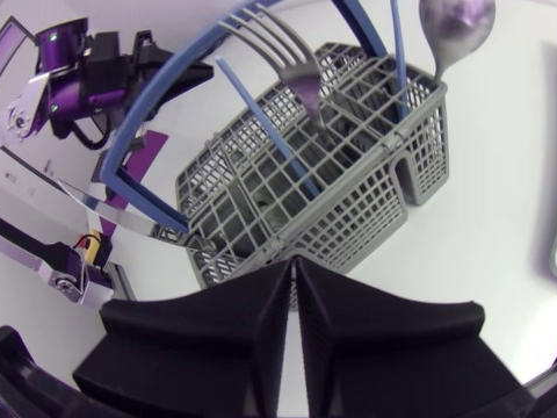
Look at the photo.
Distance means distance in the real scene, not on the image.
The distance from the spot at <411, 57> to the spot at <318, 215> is 33.3 centimeters.
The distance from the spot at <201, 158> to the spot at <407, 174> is 19.3 centimeters.
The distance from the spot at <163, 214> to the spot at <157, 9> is 148.3 centimeters.
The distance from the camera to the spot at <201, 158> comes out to 25.6 centimeters.
